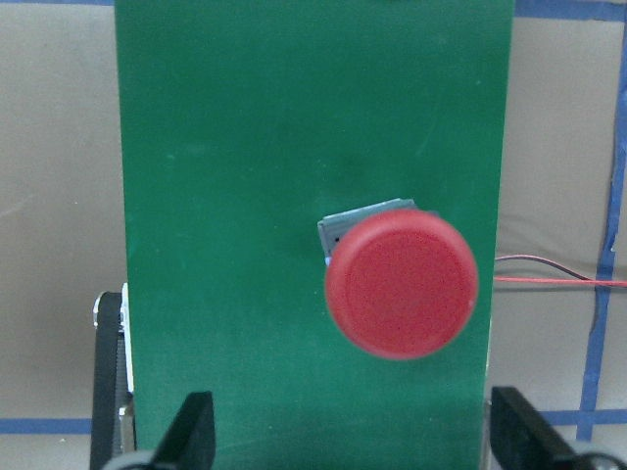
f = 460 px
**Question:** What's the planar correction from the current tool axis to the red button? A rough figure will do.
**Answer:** 1 centimetre to the right, 5 centimetres up

